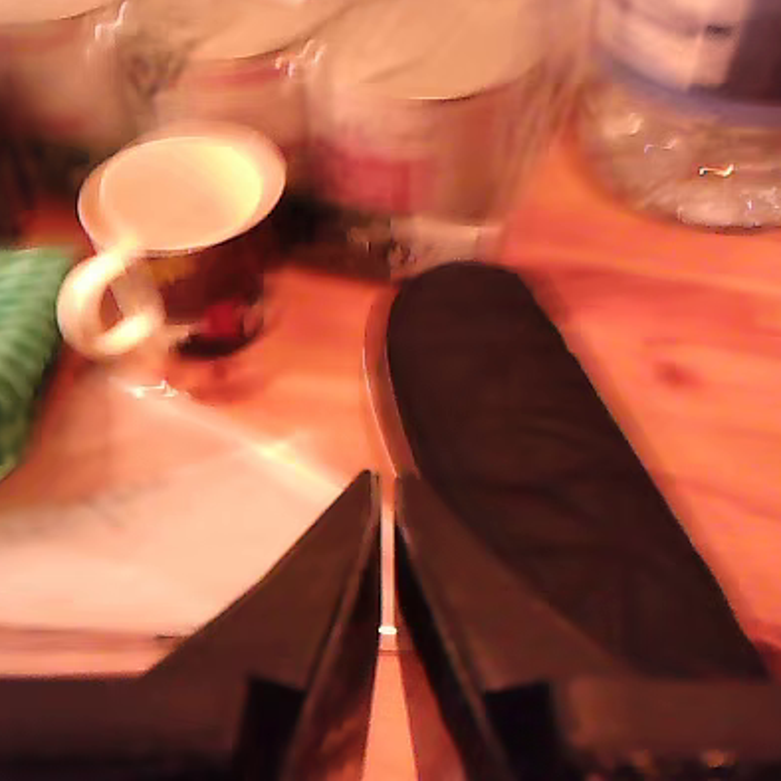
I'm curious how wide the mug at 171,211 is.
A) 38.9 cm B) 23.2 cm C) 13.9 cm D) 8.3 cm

D

